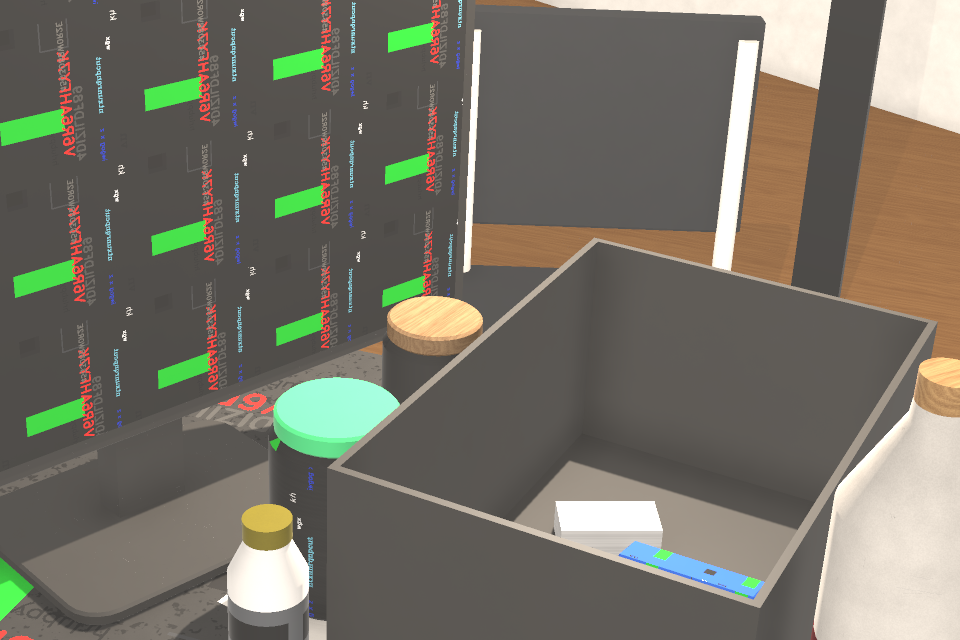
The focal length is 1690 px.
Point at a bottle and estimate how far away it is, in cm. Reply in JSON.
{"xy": [268, 579], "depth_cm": 99.6}
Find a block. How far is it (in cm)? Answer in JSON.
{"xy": [608, 524], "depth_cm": 119.0}
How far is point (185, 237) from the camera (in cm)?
113.2
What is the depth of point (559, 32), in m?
2.30
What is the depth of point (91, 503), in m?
1.21
